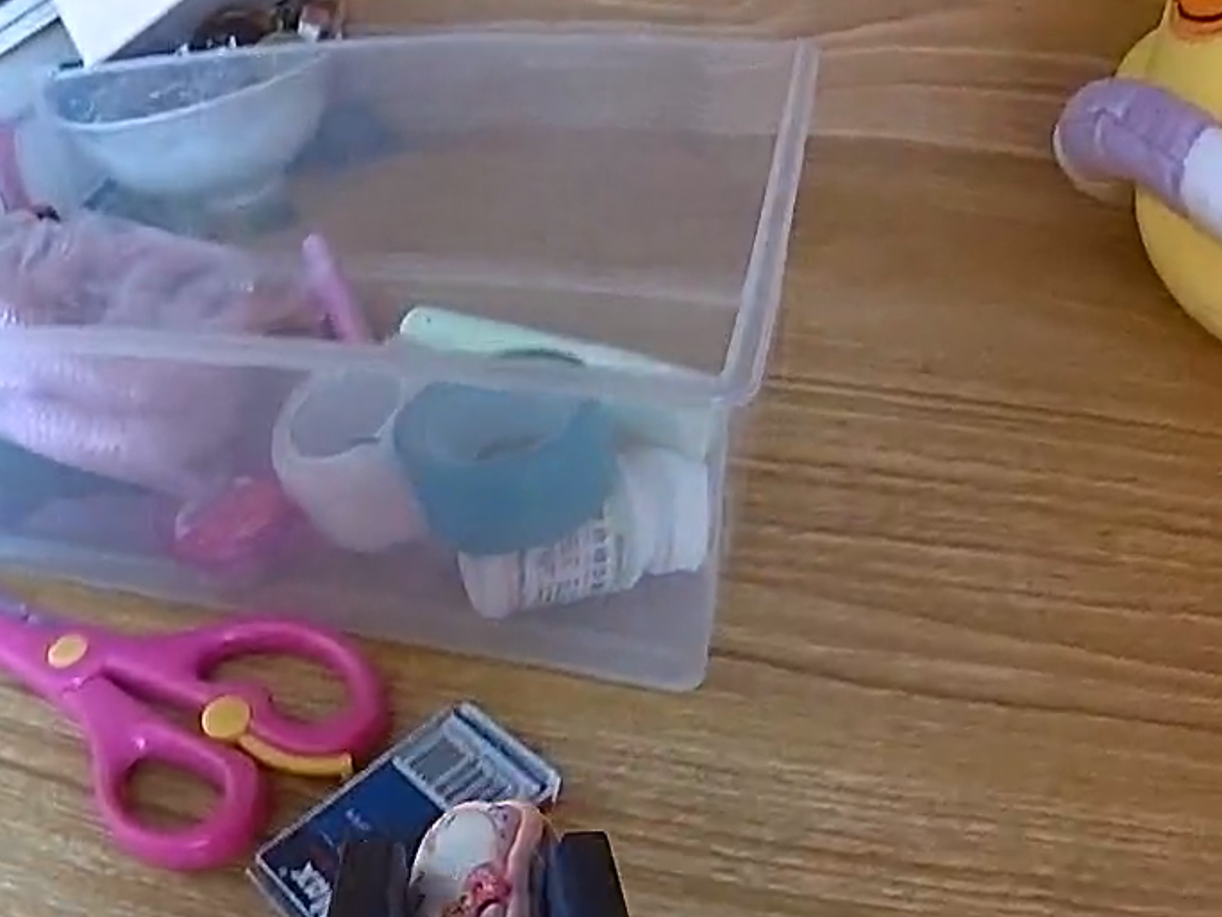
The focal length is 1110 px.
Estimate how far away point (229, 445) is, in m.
0.198
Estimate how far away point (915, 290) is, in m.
0.295
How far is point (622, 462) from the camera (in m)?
0.170
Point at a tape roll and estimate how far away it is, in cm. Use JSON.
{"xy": [497, 465], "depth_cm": 18.0}
